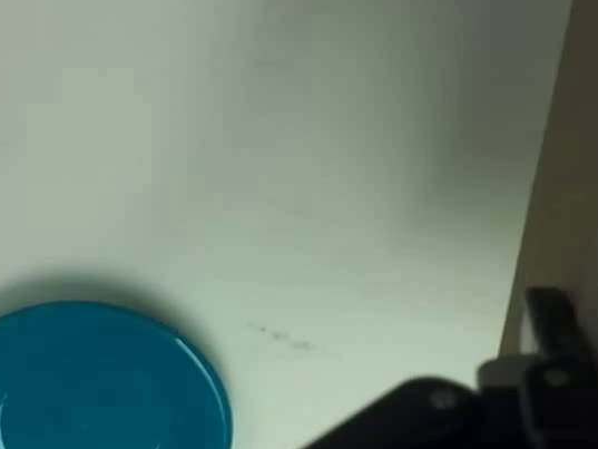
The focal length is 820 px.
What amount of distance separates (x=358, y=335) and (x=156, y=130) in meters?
0.10

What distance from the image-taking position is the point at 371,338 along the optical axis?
11.55 inches

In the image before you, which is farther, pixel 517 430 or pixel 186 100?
pixel 186 100

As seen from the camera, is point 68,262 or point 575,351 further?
point 68,262

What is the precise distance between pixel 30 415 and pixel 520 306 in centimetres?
18.6

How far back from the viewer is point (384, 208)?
11.07 inches

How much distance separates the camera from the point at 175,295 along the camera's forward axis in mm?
288

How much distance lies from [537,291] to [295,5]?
142mm

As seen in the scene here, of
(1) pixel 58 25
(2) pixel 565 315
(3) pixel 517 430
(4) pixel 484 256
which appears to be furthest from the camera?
(4) pixel 484 256

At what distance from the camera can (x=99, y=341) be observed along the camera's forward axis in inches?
11.22

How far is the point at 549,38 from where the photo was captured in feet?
0.88

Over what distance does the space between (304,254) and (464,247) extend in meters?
0.06

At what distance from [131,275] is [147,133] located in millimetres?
49

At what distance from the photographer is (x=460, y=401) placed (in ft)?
0.38

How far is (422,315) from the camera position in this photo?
29.1 centimetres

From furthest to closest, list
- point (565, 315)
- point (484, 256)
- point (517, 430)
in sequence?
point (484, 256) → point (565, 315) → point (517, 430)

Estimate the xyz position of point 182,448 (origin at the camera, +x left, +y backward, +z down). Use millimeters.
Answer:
(40, -295, 79)

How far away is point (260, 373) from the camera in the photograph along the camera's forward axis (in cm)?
29.6

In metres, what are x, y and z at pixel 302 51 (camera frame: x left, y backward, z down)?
(-0.002, -0.267, -0.056)

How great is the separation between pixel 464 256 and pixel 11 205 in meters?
0.15

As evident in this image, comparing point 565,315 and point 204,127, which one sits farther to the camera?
point 204,127

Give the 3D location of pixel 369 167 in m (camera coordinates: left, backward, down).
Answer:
(-0.024, -0.277, -0.019)

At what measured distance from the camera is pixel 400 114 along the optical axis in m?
0.27
